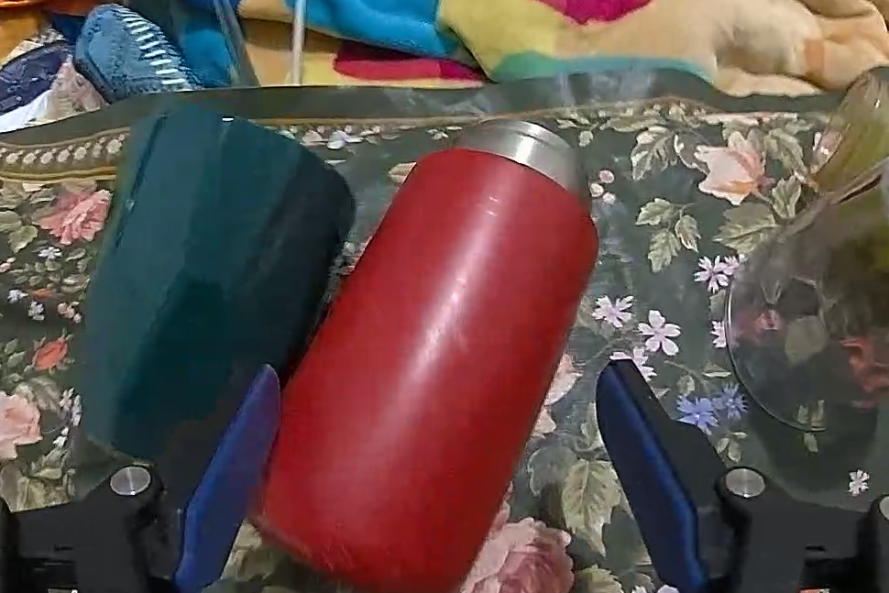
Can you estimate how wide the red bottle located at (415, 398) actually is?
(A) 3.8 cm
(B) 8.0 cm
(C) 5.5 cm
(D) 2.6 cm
C

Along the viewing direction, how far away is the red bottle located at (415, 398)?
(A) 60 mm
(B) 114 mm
B

